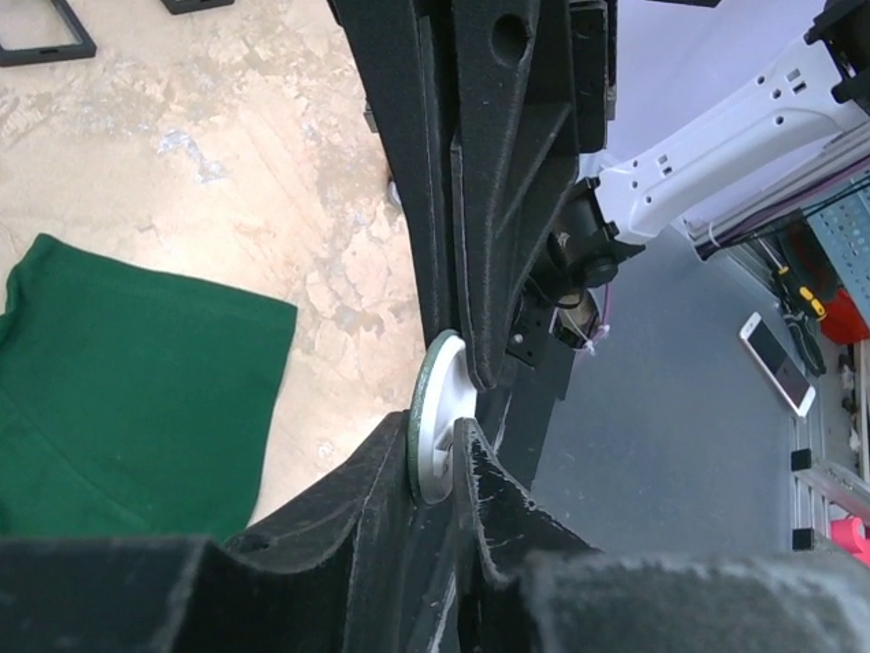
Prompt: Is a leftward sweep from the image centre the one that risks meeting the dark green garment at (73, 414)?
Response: yes

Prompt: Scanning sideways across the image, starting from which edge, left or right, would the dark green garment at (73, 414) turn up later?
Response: right

